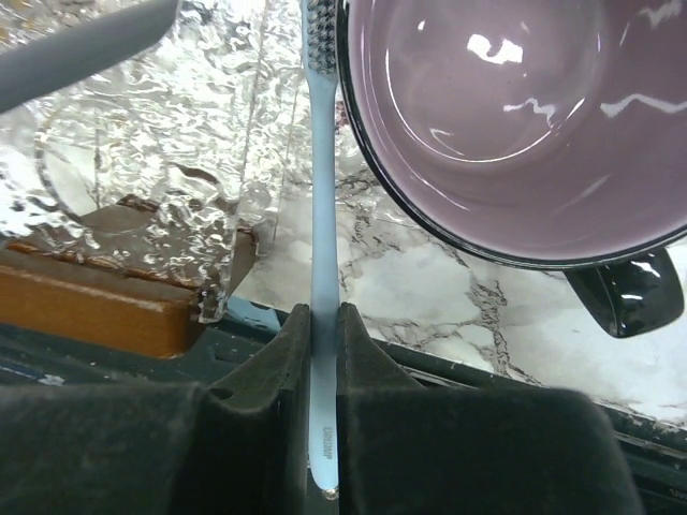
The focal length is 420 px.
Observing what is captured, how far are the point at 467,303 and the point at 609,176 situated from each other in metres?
0.095

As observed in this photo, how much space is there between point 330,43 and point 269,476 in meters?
0.091

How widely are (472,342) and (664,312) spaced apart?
100 mm

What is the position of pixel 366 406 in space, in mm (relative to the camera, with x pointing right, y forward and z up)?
(2, 34, -12)

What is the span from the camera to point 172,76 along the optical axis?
102 mm

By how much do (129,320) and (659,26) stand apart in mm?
159

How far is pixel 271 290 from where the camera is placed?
0.640ft

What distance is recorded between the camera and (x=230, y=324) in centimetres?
20.9

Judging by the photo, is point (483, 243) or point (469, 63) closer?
point (483, 243)

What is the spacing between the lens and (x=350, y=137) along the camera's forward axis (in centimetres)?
16.8

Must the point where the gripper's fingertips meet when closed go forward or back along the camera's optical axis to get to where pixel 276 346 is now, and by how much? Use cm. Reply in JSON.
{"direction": "back", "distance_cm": 4.6}

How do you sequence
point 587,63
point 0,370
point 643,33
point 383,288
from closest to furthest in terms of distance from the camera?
point 643,33 → point 587,63 → point 383,288 → point 0,370

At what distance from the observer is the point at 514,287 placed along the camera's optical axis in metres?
0.185

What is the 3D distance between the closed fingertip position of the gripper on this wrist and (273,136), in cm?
7.6

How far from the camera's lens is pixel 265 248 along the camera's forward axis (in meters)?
0.187

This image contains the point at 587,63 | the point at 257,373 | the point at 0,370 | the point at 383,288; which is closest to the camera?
the point at 257,373

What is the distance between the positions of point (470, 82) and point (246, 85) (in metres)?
0.090

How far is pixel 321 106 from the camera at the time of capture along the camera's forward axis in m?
0.109

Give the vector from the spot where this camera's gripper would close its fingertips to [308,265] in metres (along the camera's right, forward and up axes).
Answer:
(-0.011, 0.040, 0.017)

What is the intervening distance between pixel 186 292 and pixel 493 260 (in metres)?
0.082

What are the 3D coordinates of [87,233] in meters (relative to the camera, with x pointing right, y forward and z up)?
(-0.073, 0.118, 0.008)

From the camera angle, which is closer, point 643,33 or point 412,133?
point 643,33

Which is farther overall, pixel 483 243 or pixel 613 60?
pixel 613 60

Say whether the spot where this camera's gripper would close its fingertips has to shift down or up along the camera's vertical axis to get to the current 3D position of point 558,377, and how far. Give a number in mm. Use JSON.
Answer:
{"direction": "down", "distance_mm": 36}

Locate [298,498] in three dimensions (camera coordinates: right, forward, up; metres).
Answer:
(-0.010, 0.089, -0.051)

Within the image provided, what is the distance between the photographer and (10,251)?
0.118 m

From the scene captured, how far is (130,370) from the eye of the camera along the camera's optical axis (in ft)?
0.714
